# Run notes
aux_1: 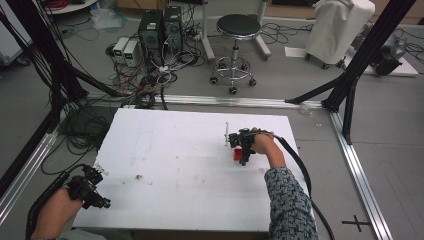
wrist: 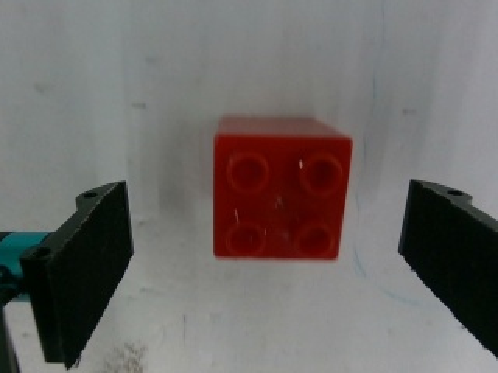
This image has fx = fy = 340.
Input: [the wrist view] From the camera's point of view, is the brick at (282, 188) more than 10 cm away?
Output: No
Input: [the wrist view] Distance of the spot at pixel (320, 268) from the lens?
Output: 13.0 cm
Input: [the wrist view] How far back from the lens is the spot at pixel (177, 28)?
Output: 10.3 cm
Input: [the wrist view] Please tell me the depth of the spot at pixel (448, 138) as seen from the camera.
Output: 11.7 cm
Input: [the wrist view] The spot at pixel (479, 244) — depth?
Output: 7.6 cm
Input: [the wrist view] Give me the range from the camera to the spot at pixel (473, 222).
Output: 7.7 cm
